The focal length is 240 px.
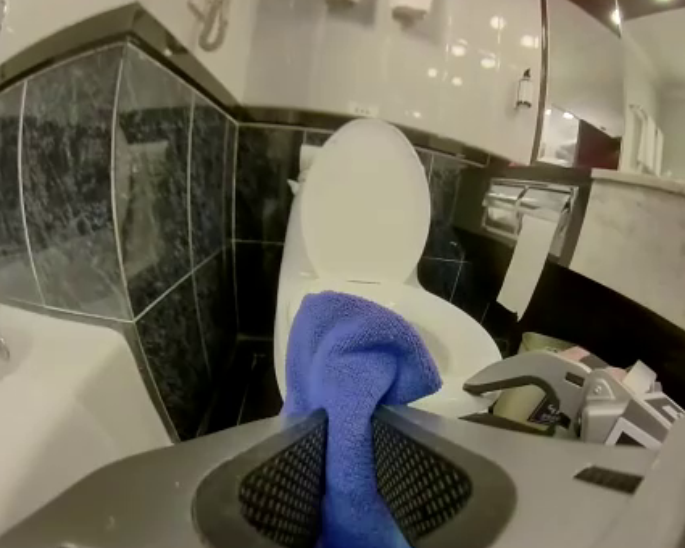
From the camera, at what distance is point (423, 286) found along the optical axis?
1008mm

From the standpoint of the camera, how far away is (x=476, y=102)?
764 mm

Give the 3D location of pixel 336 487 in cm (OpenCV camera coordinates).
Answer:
(-0.3, 9.8, 8.9)

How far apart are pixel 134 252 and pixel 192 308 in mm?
264

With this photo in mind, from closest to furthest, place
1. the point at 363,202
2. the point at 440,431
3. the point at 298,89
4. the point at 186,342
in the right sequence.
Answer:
the point at 440,431 < the point at 186,342 < the point at 363,202 < the point at 298,89

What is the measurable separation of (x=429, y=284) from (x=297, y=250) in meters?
0.618

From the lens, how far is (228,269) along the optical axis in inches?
32.48

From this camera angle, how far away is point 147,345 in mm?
353

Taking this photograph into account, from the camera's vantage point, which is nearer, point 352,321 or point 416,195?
point 352,321

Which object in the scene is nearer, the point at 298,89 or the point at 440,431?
the point at 440,431

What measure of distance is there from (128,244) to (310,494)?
400mm

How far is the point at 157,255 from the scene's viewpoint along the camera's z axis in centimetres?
38.1

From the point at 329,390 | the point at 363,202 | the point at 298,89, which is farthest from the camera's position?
the point at 298,89

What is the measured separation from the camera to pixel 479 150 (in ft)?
2.728

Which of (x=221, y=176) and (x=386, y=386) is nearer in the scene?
(x=386, y=386)

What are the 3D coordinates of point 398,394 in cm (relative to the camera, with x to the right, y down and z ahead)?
(2.6, 5.6, 10.4)

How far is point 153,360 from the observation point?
369 mm

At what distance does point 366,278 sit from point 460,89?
80.5cm

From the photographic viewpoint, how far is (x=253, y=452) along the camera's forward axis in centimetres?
6.4

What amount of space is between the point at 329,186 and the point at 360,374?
58.2 centimetres

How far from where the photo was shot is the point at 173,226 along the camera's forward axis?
430 mm

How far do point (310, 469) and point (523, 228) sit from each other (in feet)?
2.289

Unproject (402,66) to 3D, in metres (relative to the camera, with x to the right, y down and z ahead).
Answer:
(0.204, -0.730, 0.703)
